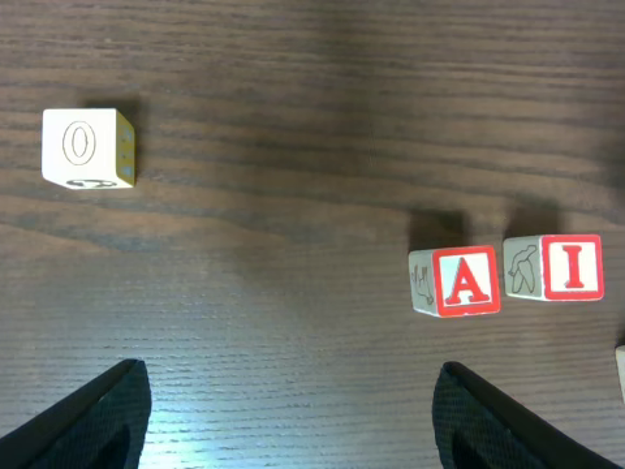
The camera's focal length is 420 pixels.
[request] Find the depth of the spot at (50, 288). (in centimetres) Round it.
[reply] 19
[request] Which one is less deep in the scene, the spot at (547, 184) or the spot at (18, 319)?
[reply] spot at (18, 319)
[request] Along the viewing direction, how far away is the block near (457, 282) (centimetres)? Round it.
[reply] 19
